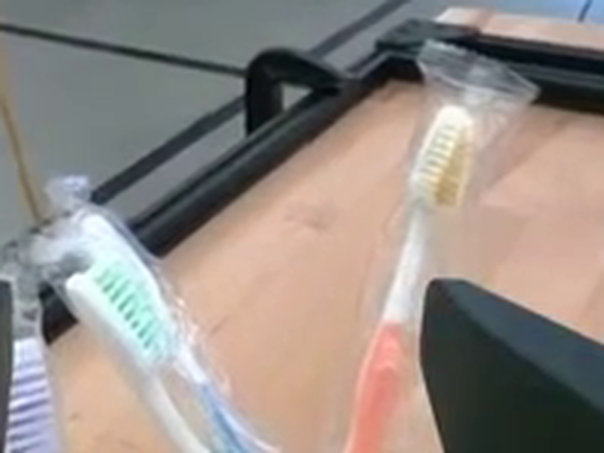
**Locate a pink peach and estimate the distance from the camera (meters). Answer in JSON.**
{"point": null, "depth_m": null}

**Straight-line distance, the surface at (92,433) to the surface at (520,252)? Use meters. A rough figure will do. Answer in JSON.**
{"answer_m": 0.25}

**Measure the surface at (182,92) to the brush heads at pixel (119,306), straight line. Use meters. A rough figure will do. Answer in JSON.**
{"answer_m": 2.68}

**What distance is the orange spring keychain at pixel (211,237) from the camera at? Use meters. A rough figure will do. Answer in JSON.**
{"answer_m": null}

